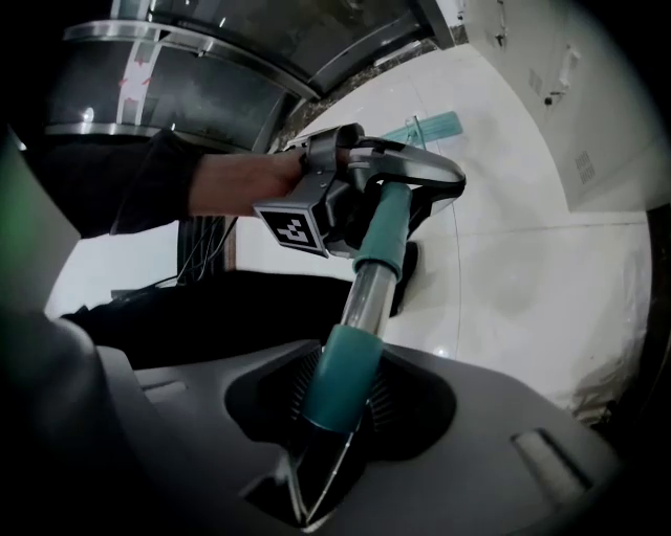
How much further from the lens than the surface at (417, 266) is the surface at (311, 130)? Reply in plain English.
Relative to the camera, the surface at (311, 130) is deeper than the surface at (417, 266) by 28 centimetres.
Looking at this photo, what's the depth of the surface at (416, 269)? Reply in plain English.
The depth of the surface at (416, 269) is 50 centimetres.
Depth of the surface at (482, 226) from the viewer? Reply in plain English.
The distance from the camera to the surface at (482, 226) is 35 centimetres.
